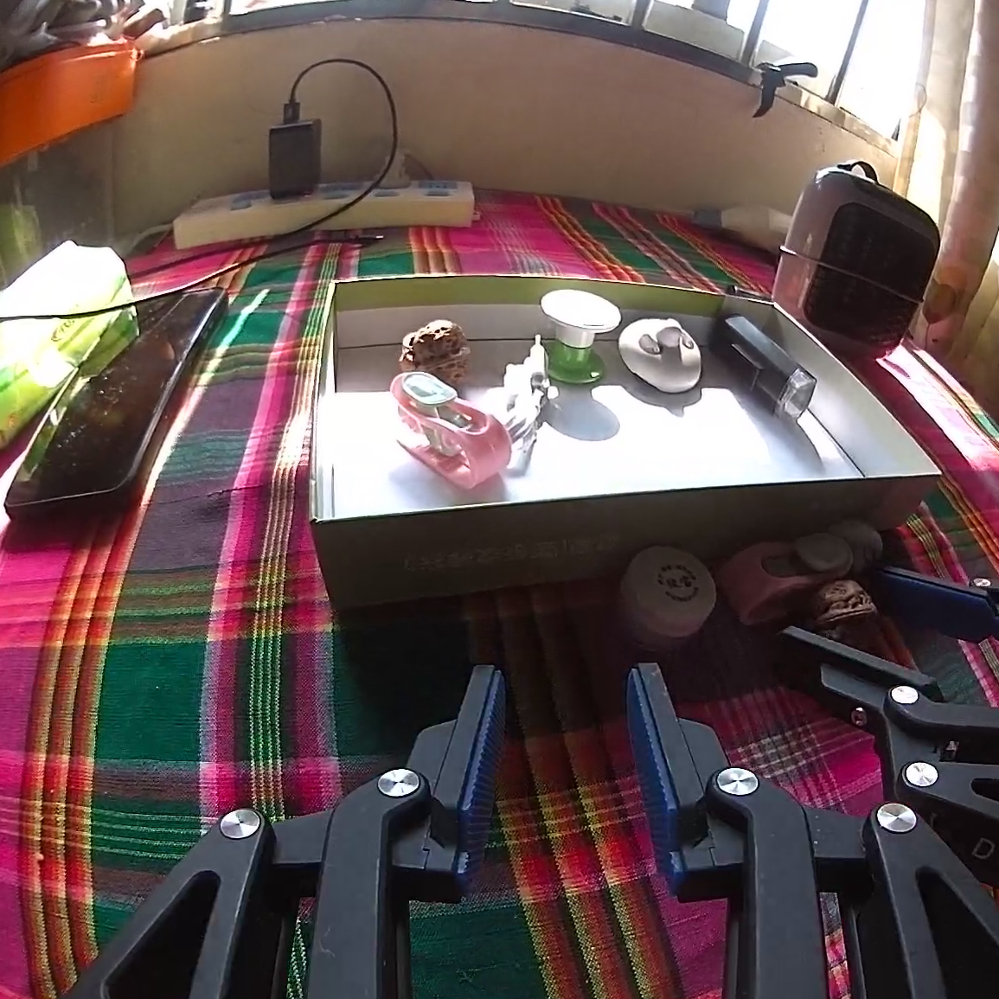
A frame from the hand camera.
(1) When a scanner sweeps this picture from top to bottom, does it reach the black phone later than the white round cap at <668, 586>?
Solution: No
(2) To set a cup at the far left of the pair in the image, next to which object should it go, the black phone or the pink clip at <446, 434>?
Solution: The black phone
(3) If a sheet slid horizontally across the camera's lens and covered the white round cap at <668, 586> before the pink clip, which side did it come in from, right or left?
Solution: Right
(4) To move the black phone farther from the frame's centre, would a right or left pan of the camera help?
Solution: Right
